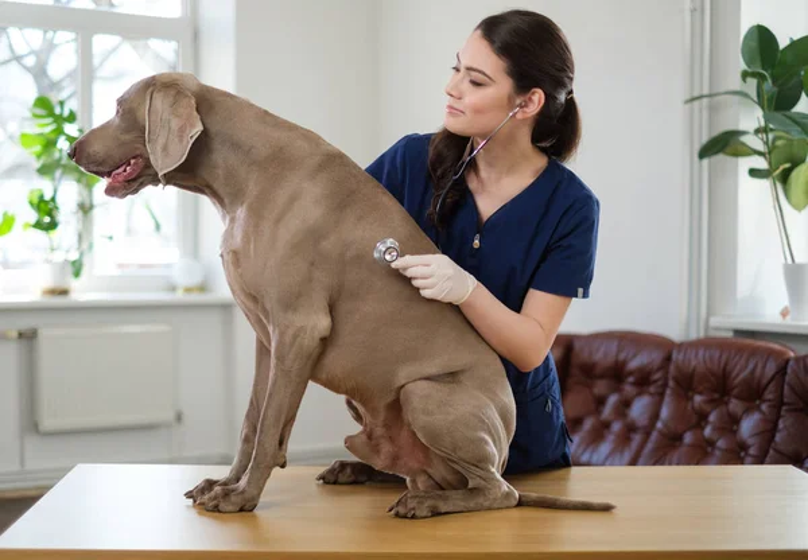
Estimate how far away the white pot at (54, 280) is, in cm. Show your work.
Edges: (57, 260), (57, 296)
Physical size: about 15.5 cm
Size in pixels = 296 - 260 = 36 px
Focal length: about 1000 px
Distance from the camera = focal length * physical size / size in pixels = 1000 * 15.5 / 36 = 430.6 cm
